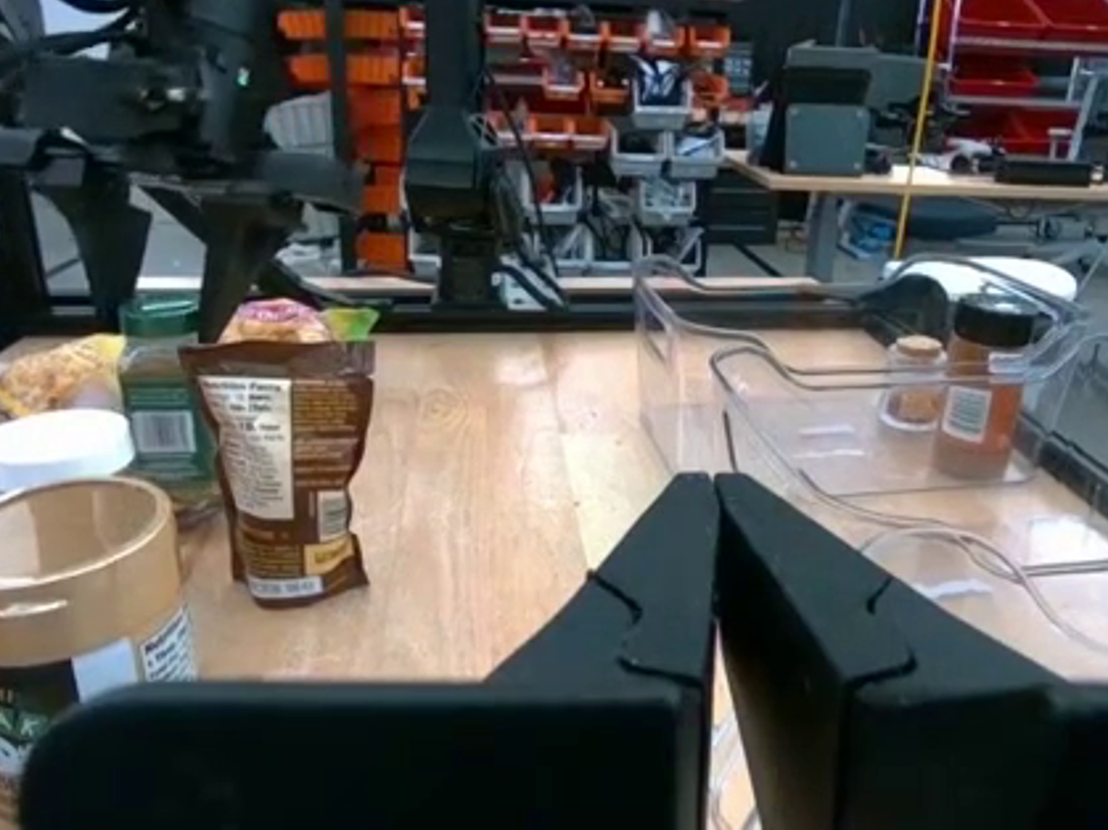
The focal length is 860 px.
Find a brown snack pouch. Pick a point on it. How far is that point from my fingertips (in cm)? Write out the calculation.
Where the fingertips would meet: at (707, 504), depth ≈ 10.9 cm
Brown snack pouch: at (289, 392), depth ≈ 34.7 cm
Forward = object depth − fingertip depth = 34.7 − 10.9 = 23.8 cm
Right of the fingertips ≈ -14.7 cm
Down from the fingertips ≈ -0.5 cm
Total distance = √(forward² + right² + down²) = √(23.8² + (-14.7)² + (-0.5)²) = 28.0 cm
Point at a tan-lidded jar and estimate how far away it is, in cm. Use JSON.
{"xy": [14, 556], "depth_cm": 24.0}
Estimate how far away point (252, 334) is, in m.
0.579
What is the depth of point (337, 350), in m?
0.366
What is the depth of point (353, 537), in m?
0.391
